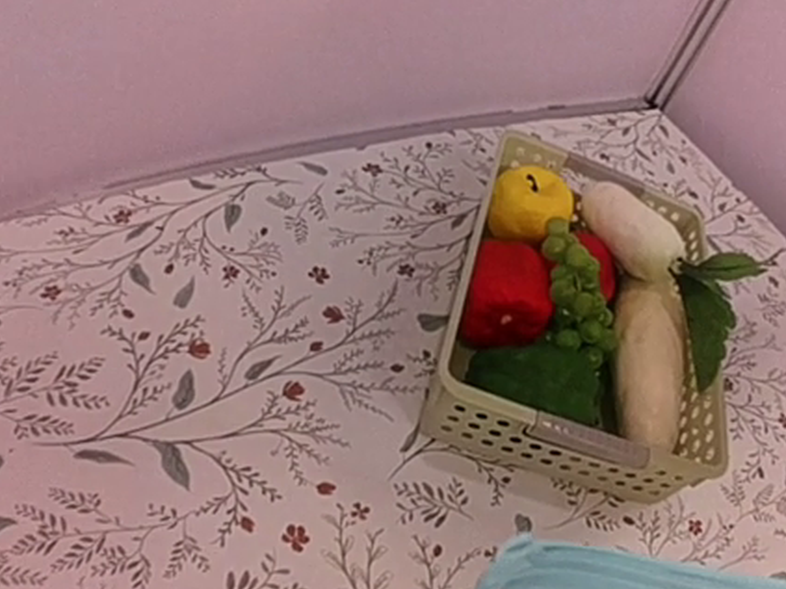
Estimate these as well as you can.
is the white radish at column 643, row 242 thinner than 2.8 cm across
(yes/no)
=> No
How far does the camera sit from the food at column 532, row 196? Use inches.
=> 21.0
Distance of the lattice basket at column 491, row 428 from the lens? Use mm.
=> 405
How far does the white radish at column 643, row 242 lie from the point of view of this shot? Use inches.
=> 19.5
